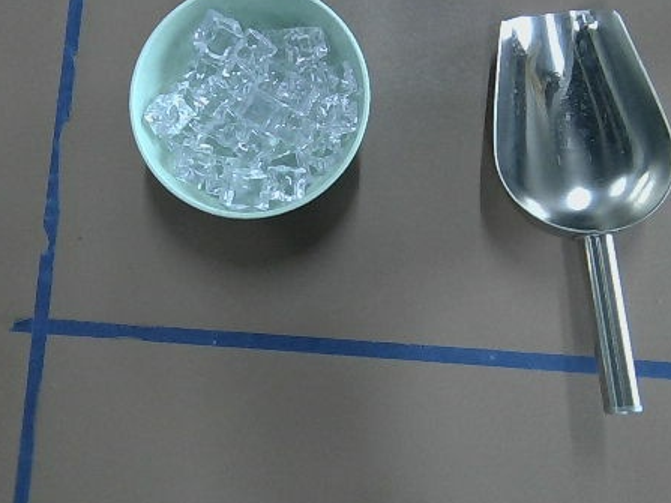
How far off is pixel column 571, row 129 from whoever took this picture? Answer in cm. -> 40.7 cm.
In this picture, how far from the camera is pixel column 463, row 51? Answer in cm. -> 43.4 cm.
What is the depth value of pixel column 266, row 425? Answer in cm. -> 42.8 cm.
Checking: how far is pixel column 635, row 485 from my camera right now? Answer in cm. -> 41.4 cm.
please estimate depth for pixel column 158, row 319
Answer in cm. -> 43.6 cm.
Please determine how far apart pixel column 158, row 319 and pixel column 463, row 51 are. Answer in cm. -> 25.5 cm.
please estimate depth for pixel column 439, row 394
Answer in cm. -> 42.4 cm.
